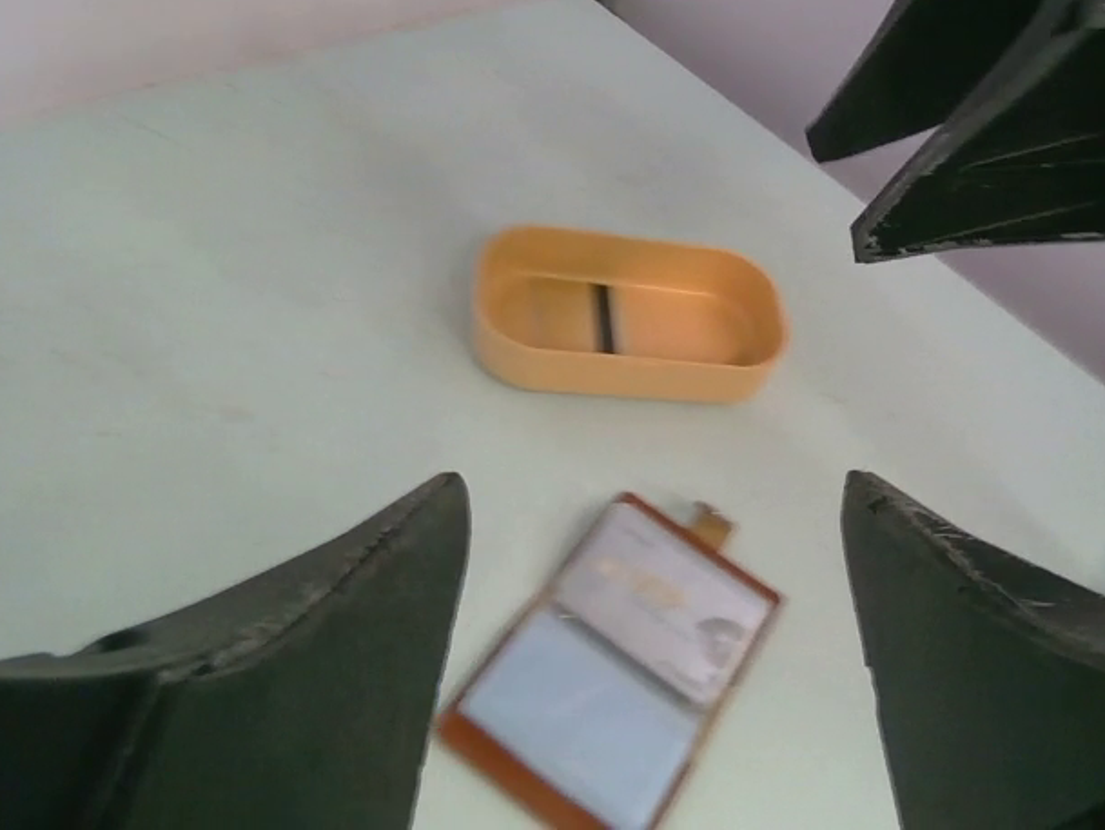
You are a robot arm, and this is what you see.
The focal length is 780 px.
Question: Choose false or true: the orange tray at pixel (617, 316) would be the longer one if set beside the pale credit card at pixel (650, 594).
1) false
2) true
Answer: 2)

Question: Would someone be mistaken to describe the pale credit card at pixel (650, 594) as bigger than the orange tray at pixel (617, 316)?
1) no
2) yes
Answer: 2)

